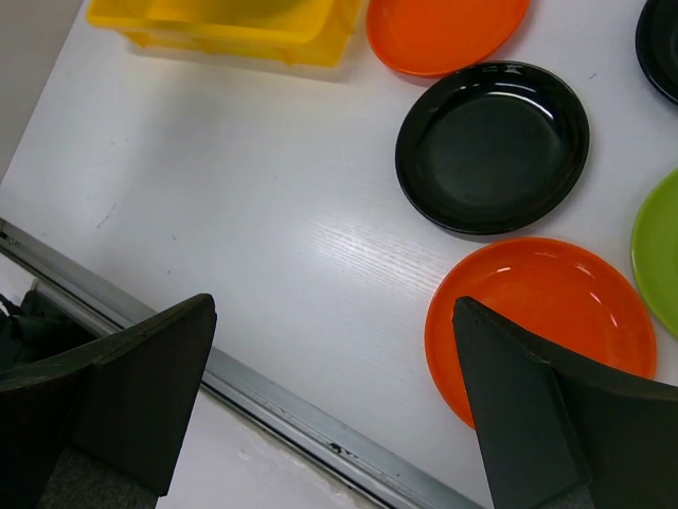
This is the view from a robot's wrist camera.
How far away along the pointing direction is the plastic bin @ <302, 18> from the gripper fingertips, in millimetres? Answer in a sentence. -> Along the tool axis, the plastic bin @ <302, 18> sits beyond the tool tip by 415 millimetres.
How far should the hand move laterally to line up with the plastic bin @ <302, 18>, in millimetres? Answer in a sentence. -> The lateral move that lines the hand up with the plastic bin @ <302, 18> is 49 millimetres to the left.
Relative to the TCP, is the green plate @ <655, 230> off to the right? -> Yes.
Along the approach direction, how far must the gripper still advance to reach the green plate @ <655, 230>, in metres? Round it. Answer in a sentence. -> The gripper's remaining advance to be level with the green plate @ <655, 230> is 0.12 metres.
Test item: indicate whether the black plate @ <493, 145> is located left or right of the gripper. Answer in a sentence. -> With respect to the fingers, the black plate @ <493, 145> is located on the right.
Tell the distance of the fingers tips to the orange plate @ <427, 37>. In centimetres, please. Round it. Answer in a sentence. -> The distance separating the orange plate @ <427, 37> from the fingertips is 34 centimetres.
